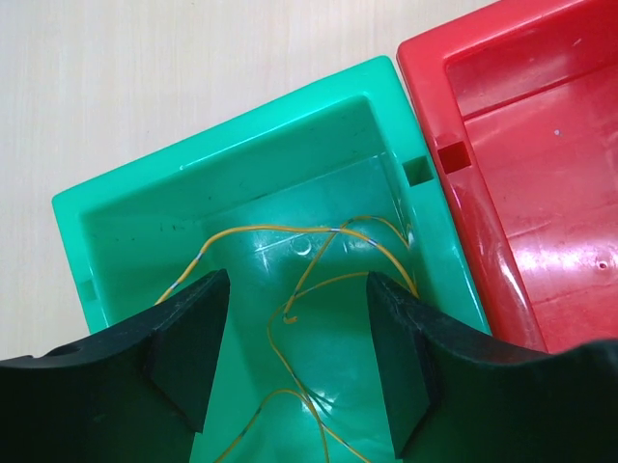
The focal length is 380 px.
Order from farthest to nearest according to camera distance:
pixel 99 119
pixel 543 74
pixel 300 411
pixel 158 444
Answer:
1. pixel 99 119
2. pixel 300 411
3. pixel 543 74
4. pixel 158 444

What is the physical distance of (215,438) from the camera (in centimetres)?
15.0

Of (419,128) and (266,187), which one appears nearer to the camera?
(419,128)

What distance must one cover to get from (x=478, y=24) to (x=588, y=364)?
89 millimetres

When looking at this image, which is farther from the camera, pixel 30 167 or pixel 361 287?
pixel 30 167

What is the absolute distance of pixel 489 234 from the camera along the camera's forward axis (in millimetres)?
95

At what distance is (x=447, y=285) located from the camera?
98mm

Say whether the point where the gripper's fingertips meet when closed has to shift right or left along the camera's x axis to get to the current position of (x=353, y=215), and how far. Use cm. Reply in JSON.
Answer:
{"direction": "right", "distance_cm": 2.6}

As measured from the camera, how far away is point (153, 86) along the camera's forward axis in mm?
206

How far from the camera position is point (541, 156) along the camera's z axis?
0.524 ft

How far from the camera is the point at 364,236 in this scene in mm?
177

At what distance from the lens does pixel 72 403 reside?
55 millimetres

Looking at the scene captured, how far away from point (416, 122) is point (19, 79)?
250 millimetres

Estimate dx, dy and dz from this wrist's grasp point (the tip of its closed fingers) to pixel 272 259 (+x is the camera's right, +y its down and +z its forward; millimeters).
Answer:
(-13, -5, 38)

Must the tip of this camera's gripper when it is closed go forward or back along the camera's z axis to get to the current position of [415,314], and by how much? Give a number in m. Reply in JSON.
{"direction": "back", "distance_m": 0.053}

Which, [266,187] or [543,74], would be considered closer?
[543,74]

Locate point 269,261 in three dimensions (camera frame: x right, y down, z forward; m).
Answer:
(-0.021, 0.012, 0.188)

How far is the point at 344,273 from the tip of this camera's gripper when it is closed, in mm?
37

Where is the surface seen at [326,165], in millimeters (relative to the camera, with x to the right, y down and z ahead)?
(6, -31, 164)

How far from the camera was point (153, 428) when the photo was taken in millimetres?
81

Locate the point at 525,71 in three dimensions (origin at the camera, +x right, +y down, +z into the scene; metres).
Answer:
(0.072, -0.055, 0.126)

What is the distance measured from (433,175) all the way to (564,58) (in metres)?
0.073

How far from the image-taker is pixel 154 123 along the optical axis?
0.206 metres

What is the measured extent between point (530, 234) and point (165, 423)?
0.154 m

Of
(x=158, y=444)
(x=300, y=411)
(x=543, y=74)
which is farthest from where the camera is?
(x=300, y=411)

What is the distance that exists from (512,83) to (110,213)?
5.89 inches

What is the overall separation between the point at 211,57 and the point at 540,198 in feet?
0.570
